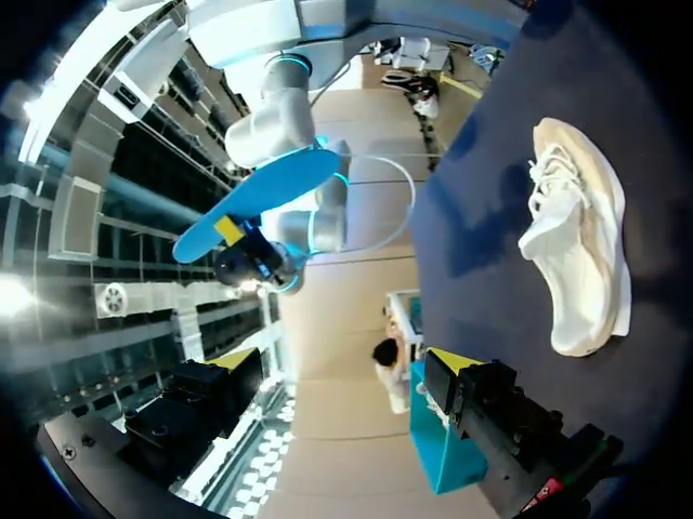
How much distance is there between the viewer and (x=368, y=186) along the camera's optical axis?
2.229 meters

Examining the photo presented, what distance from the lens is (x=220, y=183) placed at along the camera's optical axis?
6194 mm

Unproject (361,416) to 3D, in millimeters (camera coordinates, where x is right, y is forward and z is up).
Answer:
(190, 2172, -1715)

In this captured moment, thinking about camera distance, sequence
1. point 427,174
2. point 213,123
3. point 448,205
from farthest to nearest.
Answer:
point 213,123 > point 427,174 > point 448,205

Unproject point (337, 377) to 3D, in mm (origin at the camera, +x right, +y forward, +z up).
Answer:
(-87, 2597, -1400)

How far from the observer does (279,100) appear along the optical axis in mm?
362

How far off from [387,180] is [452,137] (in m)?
0.819

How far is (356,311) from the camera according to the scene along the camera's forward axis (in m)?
2.433

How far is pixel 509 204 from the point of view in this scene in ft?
1.135

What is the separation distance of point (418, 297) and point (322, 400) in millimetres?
1660

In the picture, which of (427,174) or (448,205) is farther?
(427,174)

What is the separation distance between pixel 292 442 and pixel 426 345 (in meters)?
1.964

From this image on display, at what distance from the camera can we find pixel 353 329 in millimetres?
2468

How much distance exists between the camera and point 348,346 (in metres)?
2.509

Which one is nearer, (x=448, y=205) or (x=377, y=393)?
(x=448, y=205)

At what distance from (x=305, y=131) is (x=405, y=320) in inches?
63.46

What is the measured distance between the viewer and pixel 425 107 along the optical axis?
190.3 centimetres

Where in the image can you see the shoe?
(574,238)
